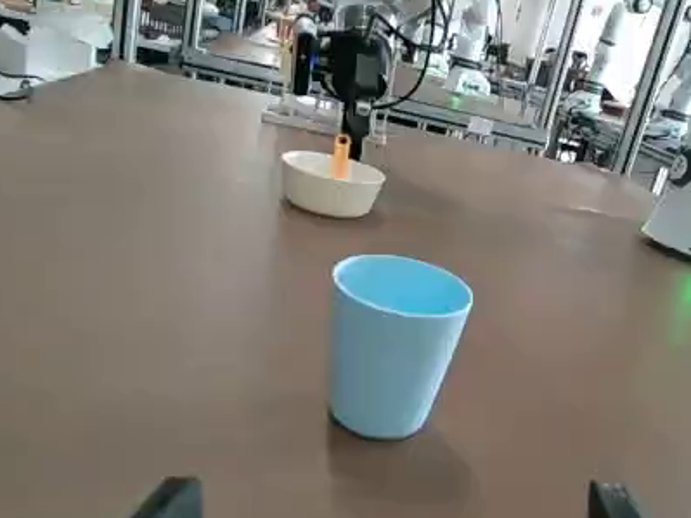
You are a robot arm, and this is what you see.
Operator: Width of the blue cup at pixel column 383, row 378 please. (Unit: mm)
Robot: About 65 millimetres.
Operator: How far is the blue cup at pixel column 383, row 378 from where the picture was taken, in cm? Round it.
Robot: Somewhere near 35 centimetres.
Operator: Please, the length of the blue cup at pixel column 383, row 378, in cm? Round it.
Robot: It's about 10 centimetres long.
